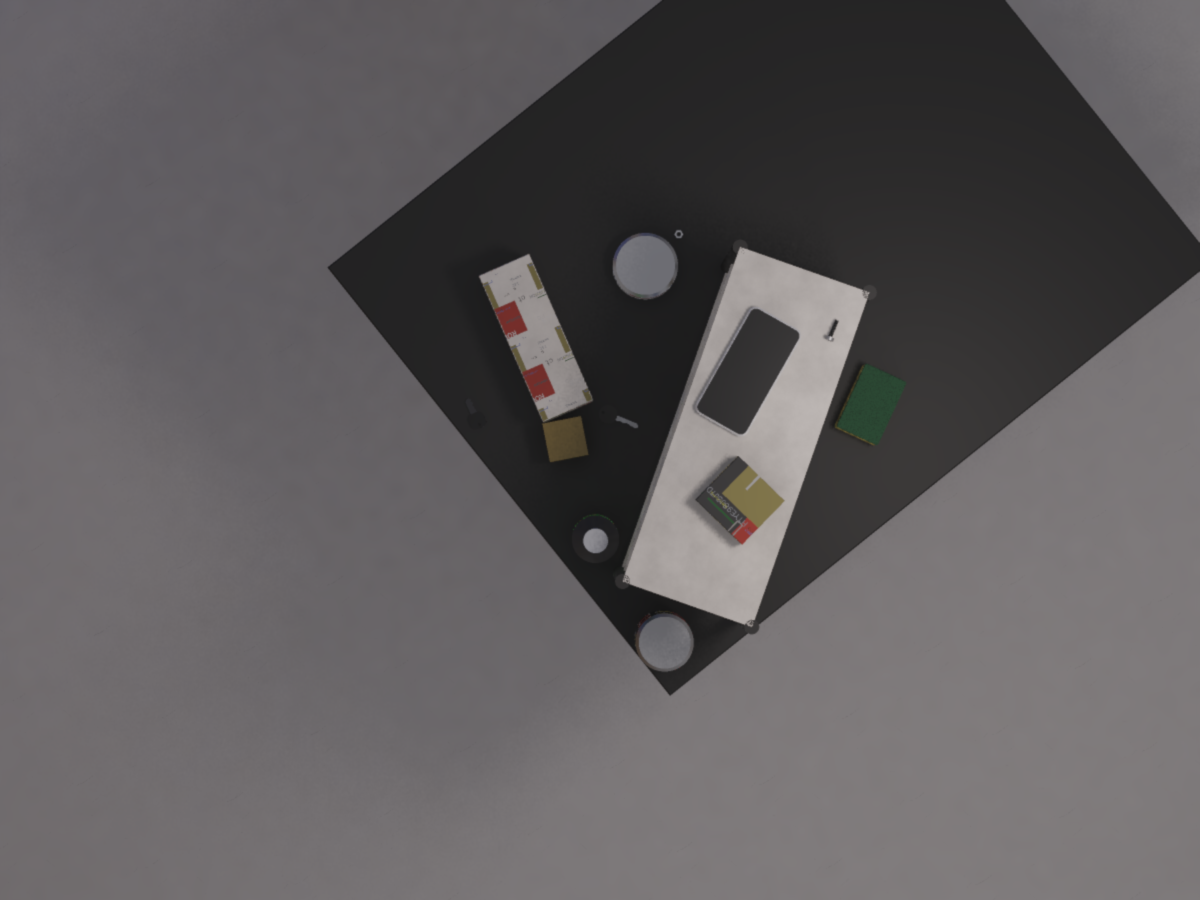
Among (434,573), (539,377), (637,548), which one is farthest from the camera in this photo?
(434,573)

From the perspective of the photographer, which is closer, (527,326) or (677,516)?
(677,516)

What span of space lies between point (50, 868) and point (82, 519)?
22.05 inches

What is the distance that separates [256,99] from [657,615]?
4.421 ft

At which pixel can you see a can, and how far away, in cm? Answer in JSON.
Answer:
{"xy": [645, 266], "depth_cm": 360.7}

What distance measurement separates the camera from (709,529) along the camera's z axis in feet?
10.93

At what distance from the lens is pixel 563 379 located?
3.57m

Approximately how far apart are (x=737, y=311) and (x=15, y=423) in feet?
5.12

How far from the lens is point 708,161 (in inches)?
143.45

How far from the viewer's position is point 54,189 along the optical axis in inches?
174.69

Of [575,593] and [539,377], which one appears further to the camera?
[575,593]

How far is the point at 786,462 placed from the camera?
131.21 inches

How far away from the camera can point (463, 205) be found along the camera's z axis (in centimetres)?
364.2

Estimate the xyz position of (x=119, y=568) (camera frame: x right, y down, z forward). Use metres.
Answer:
(-0.769, 0.190, 4.431)

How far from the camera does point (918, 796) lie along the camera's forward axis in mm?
4432

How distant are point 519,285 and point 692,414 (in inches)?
14.22

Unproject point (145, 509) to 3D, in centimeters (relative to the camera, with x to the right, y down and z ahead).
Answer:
(-72.8, 9.5, 443.2)

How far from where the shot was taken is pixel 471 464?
443.5cm
